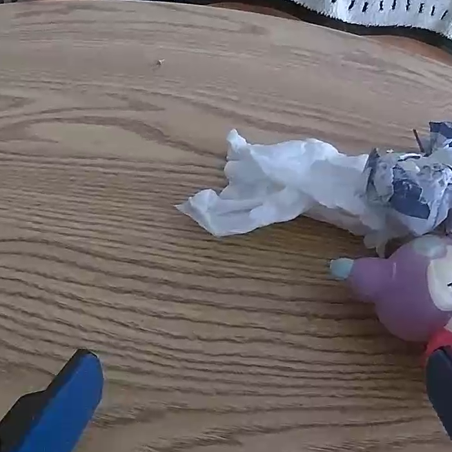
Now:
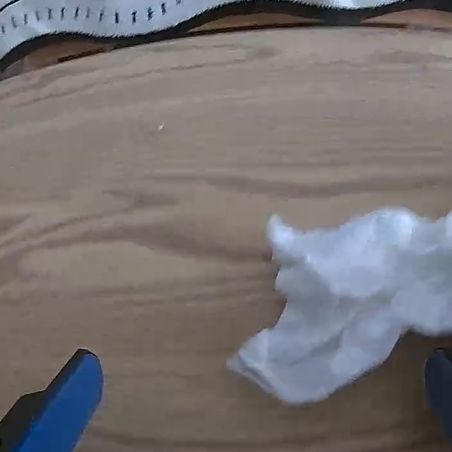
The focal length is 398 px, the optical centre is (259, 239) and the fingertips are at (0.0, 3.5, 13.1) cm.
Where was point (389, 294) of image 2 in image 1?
[304, 185]
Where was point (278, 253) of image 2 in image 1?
[231, 150]
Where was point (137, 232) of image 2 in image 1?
[127, 123]
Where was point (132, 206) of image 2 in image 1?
[126, 106]
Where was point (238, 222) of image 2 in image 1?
[209, 133]
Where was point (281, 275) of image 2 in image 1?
[229, 163]
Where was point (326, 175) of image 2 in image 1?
[282, 119]
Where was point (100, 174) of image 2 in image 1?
[103, 81]
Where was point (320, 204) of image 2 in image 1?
[272, 135]
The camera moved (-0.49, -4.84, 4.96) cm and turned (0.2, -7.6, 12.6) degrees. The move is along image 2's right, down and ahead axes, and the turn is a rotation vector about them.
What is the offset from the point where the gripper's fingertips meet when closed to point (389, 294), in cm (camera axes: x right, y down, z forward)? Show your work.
In image 1: (304, 185)
Lens distortion: small
With the camera's turn undone = (304, 185) rotated by (-0.2, 7.6, -12.6) degrees = (345, 171)
Shift in y = 171 - 294 = -123 px
Pixels from centre = 171 - 239 = -68 px
Depth = (focal length * move down - pixels from centre * move ahead) / shift = (398 * (-4.84) - (-68) * 4.96) / (-123) = (-1926.32 - (-337.28)) / (-123) = -1589.04 / (-123) = 12.9 cm
Right of the camera ≈ 4.4 cm
Down from the camera ≈ 1.9 cm
From the fingertips = (right, down, depth) - fingertips = (4.4, 1.9, 12.9) - (0.0, 3.5, 13.1) = (4.4, -1.6, -0.2) cm
Between the fingers? maybe
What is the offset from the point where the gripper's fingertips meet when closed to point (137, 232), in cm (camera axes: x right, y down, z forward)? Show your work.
In image 1: (127, 123)
Lens distortion: too large to triangulate
Depth ≈ 17.5 cm
Right of the camera = (x - centre x) * depth / focal length = (137 - 259) * 17.5 / 398 = -5.4 cm
Down from the camera = (y - centre y) * depth / focal length = (232 - 239) * 17.5 / 398 = -0.3 cm
From the fingertips = (right, down, depth) - fingertips = (-5.4, -0.3, 17.5) - (0.0, 3.5, 13.1) = (-5.4, -3.8, 4.4) cm
Between the fingers? no
